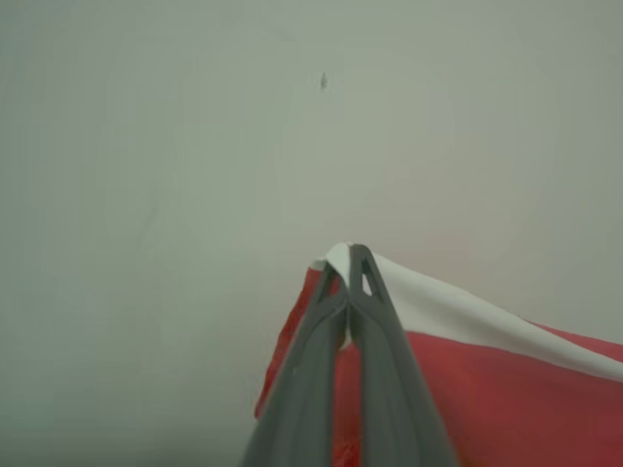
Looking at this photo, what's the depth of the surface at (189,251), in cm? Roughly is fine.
Somewhere near 24 centimeters.

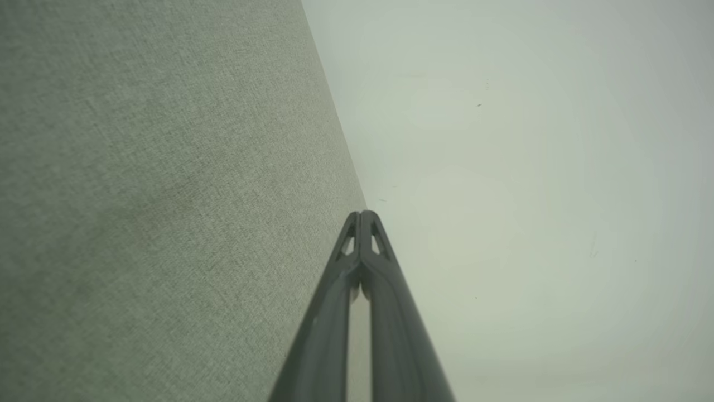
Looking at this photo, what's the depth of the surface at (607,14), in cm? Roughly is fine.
Somewhere near 35 centimeters.

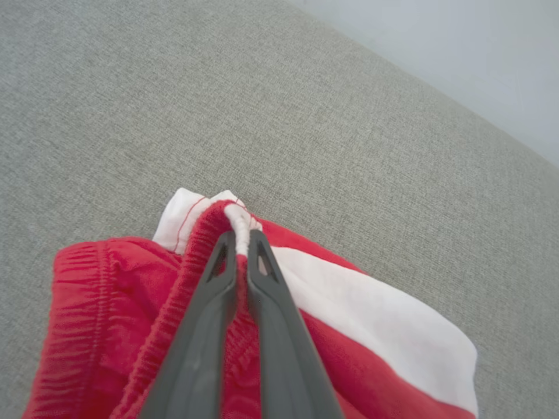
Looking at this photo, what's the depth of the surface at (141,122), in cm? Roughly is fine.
Somewhere near 16 centimeters.

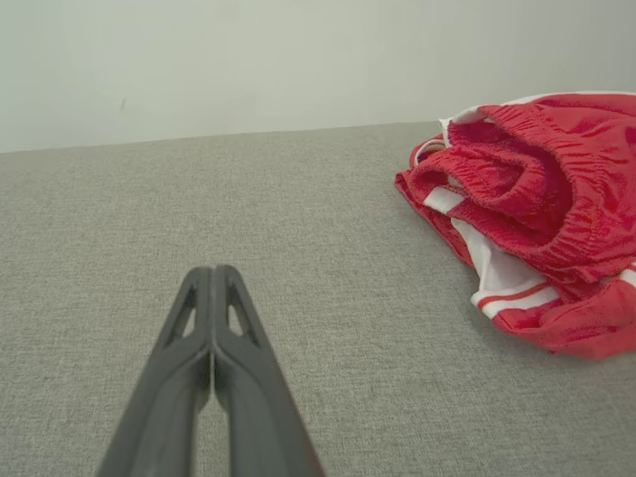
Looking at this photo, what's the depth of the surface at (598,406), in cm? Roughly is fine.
Somewhere near 21 centimeters.

